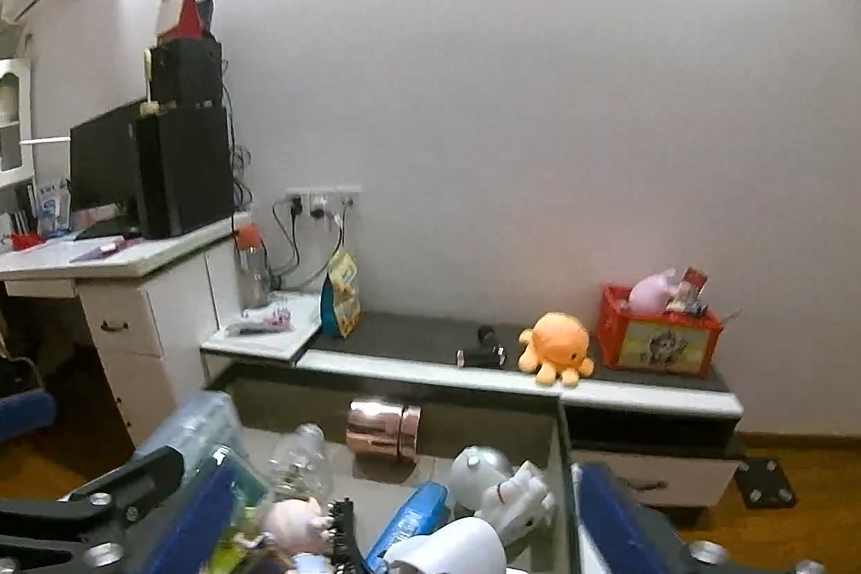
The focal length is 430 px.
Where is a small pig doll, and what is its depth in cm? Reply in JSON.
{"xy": [300, 538], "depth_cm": 21.4}
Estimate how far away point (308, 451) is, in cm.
30.4
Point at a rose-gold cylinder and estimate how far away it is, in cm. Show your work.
Position in the image: (383, 430)
Endpoints: (347, 426), (418, 435)
Size in pixels = sqrt((418 - 347)^2 + (435 - 426)^2) = 72 px
Real size: about 5.2 cm
Distance = focal length * real size / size in pixels = 430 * 5.2 / 72 = 31.1 cm
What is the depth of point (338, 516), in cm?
24.9
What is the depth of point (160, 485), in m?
0.121
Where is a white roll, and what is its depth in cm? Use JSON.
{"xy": [453, 572], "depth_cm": 16.4}
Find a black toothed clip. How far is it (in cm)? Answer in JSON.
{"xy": [349, 552], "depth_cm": 22.1}
